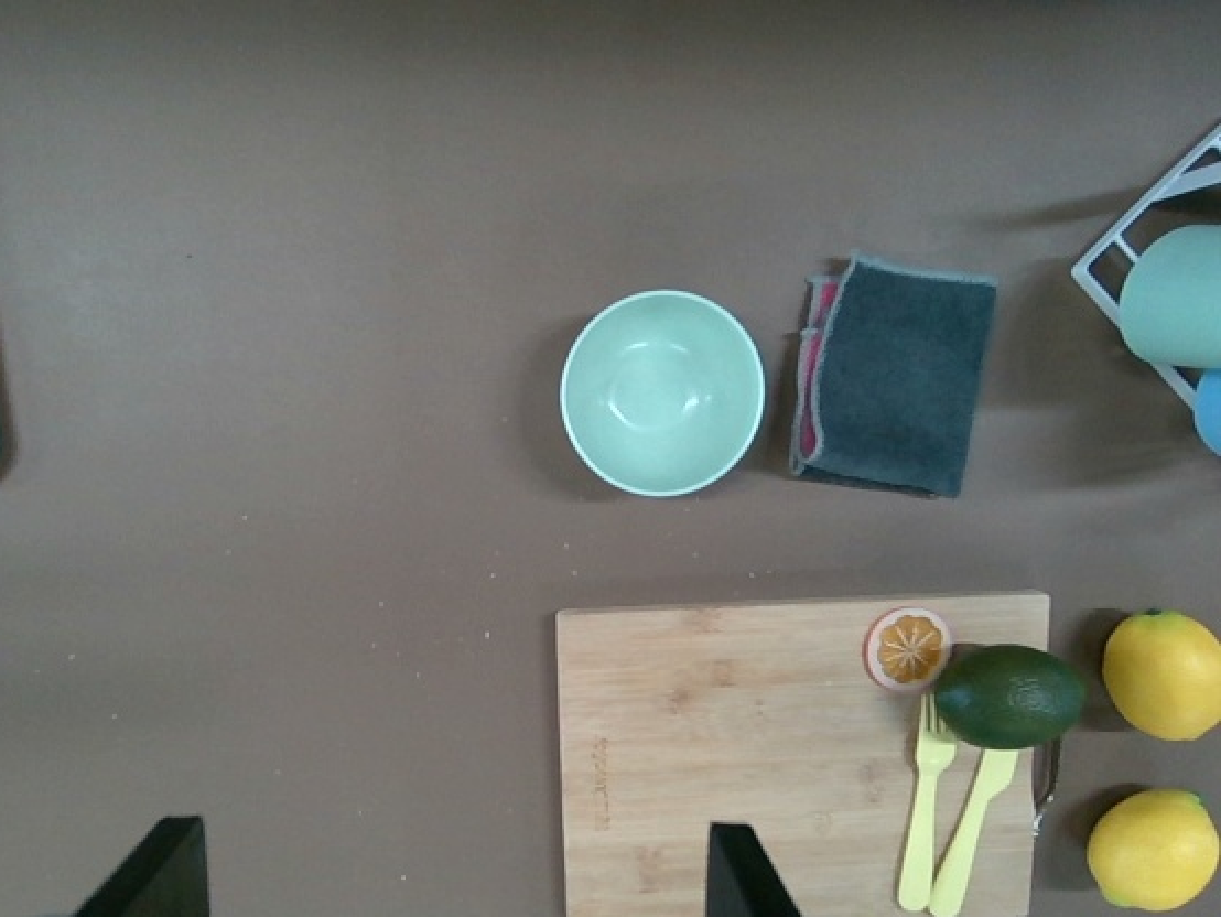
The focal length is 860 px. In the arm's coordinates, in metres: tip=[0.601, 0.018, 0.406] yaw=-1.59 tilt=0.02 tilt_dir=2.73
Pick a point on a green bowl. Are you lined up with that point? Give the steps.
Green bowl: pixel (664, 380)
Going straight down, the gripper lands at: (504, 538)
Error right in the picture ≈ 0.102 m
Error up in the picture ≈ 0.101 m
Picture right, in the arm's axes = (cos(yaw), sin(yaw)) = (cos(-1.59), sin(-1.59)) = (-0.019, -1.000)
Picture up, in the arm's axes = (-sin(yaw), cos(yaw)) = (1.000, -0.019)
Move = error right × picture right + error up × picture up = 0.102 × (-0.019, -1.000) + 0.101 × (1.000, -0.019) = (0.099, -0.104) m
Goal = tip + move = (0.601, 0.018) + (0.099, -0.104) = (0.700, -0.086) m
Length of the move = √(0.099² + (-0.104)²) = 0.144 m
Lined up (within 0.02 m)? 0.144 ≥ 0.02, so no
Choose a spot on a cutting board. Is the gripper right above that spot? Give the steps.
Cutting board: pixel (728, 715)
Going straight down, the gripper lands at: (504, 538)
Error right in the picture ≈ 0.148 m
Error up in the picture ≈ -0.121 m
Picture right, in the arm's axes = (cos(yaw), sin(yaw)) = (cos(-1.59), sin(-1.59)) = (-0.019, -1.000)
Picture up, in the arm's axes = (-sin(yaw), cos(yaw)) = (1.000, -0.019)
Move = error right × picture right + error up × picture up = 0.148 × (-0.019, -1.000) + (-0.121) × (1.000, -0.019) = (-0.124, -0.146) m
Goal = tip + move = (0.601, 0.018) + (-0.124, -0.146) = (0.477, -0.128) m
Length of the move = √((-0.124)² + (-0.146)²) = 0.192 m
Lined up (within 0.02 m)? 0.192 ≥ 0.02, so no
